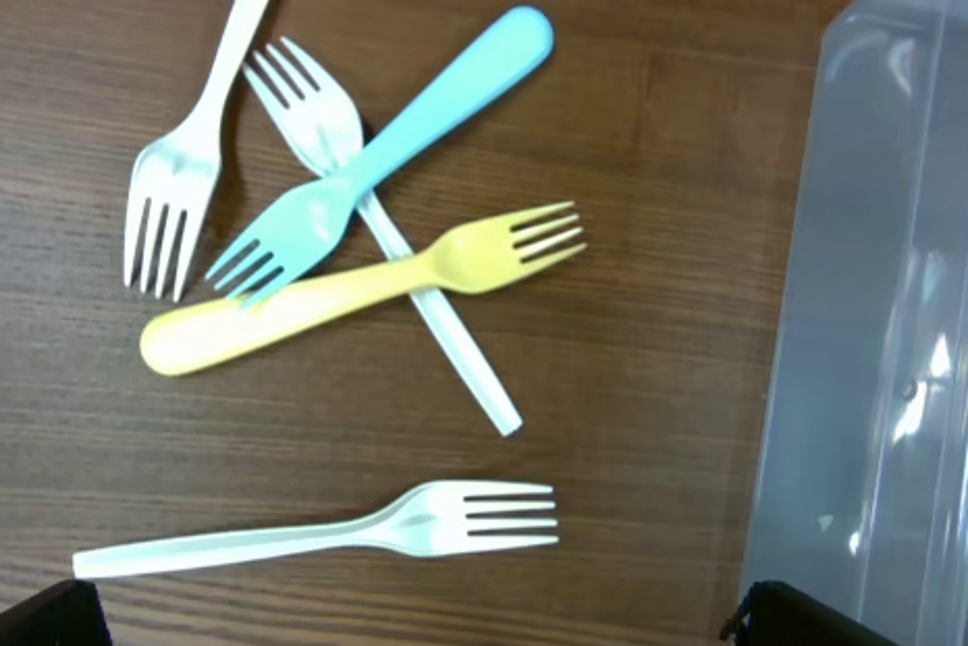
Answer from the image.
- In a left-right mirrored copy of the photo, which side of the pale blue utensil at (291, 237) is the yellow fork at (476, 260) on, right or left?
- left
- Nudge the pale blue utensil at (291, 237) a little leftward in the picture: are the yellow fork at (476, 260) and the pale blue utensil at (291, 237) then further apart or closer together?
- further apart
